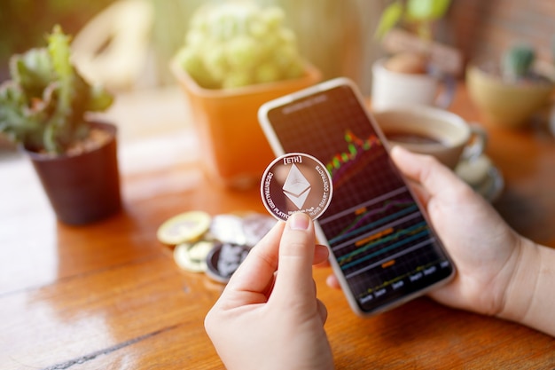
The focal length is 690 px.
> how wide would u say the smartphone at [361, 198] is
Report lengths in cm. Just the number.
6.9
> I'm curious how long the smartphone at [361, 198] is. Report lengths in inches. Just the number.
6.4
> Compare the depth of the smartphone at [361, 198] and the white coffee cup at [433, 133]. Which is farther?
white coffee cup
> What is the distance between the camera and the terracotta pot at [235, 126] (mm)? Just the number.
566
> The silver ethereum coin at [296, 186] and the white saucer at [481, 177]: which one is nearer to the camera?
silver ethereum coin
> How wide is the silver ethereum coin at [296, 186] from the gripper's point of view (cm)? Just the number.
4.1
